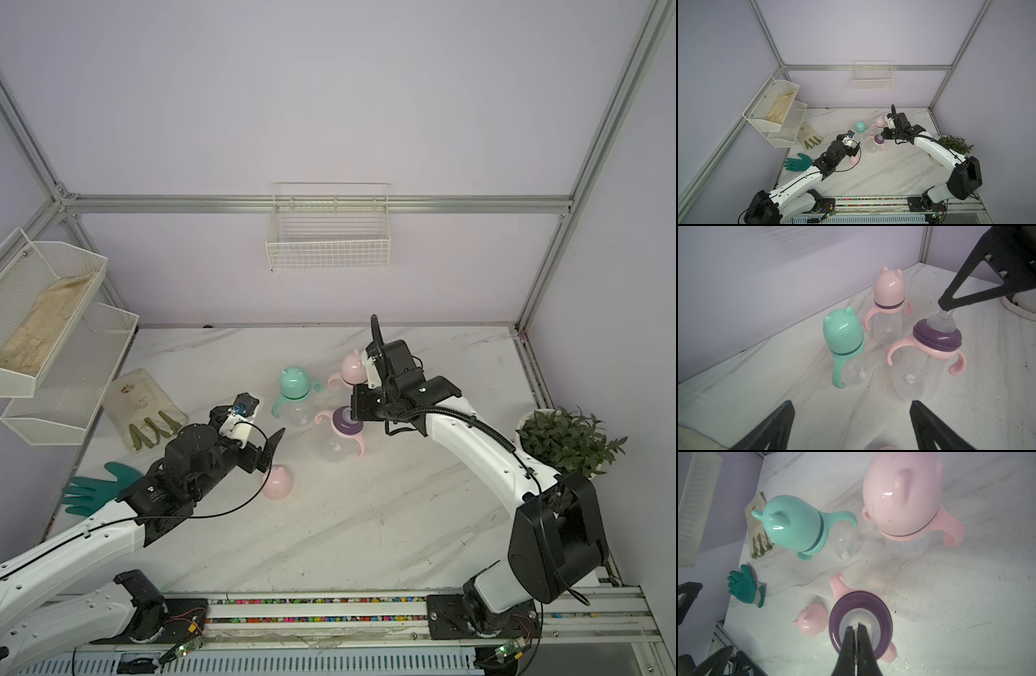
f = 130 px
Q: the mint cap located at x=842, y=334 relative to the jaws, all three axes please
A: 1.7 cm left / 0.5 cm up / 10.8 cm forward.
